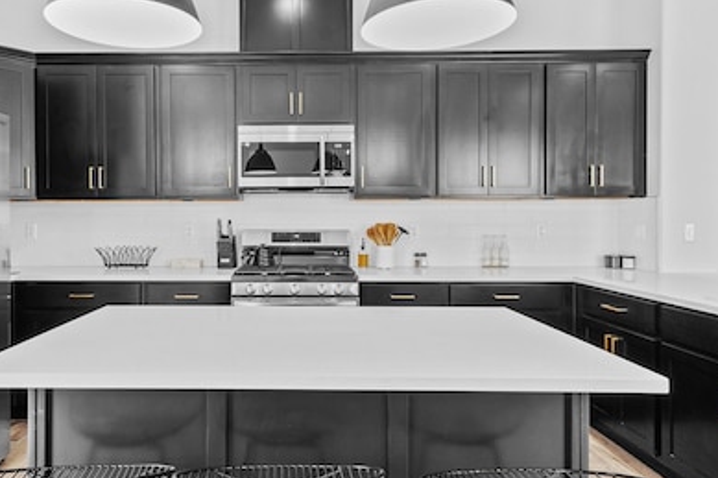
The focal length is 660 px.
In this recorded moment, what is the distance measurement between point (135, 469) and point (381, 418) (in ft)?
2.26

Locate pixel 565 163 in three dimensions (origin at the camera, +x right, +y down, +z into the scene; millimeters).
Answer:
(1374, -513, 4538)

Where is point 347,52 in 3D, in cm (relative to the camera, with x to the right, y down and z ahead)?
(-8, -125, 436)

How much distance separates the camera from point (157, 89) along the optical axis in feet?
14.1

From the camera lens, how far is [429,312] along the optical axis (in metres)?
2.61

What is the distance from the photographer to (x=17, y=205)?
4554mm

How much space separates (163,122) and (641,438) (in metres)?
3.40

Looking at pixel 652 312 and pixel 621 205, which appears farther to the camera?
pixel 621 205

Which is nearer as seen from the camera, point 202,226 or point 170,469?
point 170,469

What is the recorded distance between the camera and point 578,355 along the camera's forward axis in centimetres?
188

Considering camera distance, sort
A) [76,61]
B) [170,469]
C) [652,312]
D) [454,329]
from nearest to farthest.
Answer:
[170,469]
[454,329]
[652,312]
[76,61]

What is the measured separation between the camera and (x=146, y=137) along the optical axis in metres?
4.32

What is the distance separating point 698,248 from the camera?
434 cm

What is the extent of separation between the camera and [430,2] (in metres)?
1.95

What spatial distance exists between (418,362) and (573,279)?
2.81m

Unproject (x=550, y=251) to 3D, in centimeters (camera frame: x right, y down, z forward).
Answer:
(137, 9, 490)

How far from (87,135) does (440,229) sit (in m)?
2.55

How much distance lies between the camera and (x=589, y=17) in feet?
15.8

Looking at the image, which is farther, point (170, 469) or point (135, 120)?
point (135, 120)

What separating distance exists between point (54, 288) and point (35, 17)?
1.99m

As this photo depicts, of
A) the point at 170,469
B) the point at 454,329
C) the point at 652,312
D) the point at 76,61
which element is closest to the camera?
the point at 170,469

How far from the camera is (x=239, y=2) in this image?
14.8 ft

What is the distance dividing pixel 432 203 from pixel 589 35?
64.8 inches
